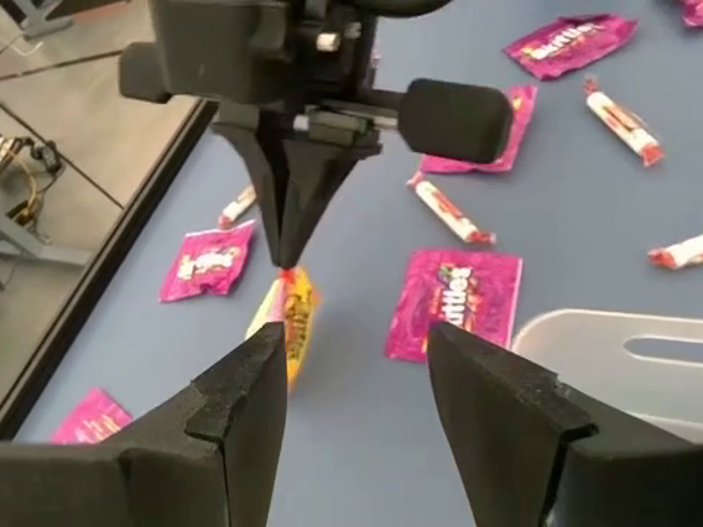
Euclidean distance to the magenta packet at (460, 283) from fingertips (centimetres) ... 21.3
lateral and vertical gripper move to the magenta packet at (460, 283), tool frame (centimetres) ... 8.4 right, 5.8 down
